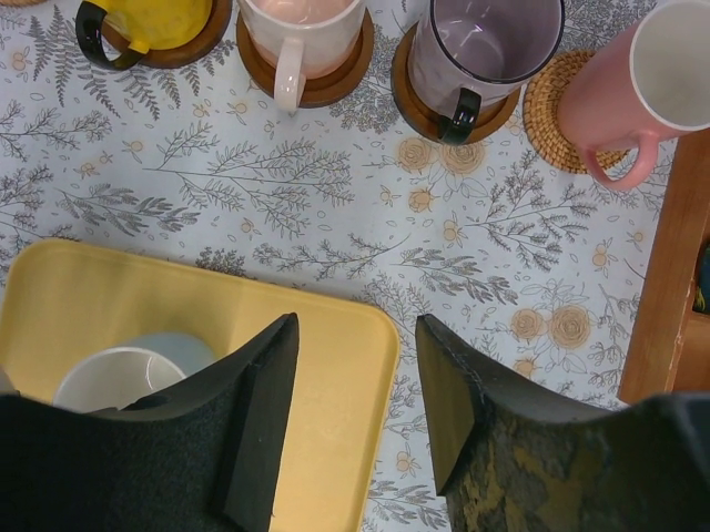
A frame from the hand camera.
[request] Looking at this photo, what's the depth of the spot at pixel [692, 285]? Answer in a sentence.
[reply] The spot at pixel [692, 285] is at a depth of 34.0 cm.
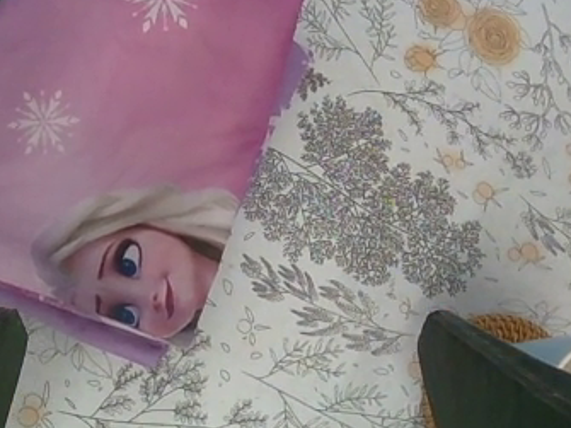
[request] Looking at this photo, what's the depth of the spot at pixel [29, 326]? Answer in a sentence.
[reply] The spot at pixel [29, 326] is at a depth of 34.1 cm.
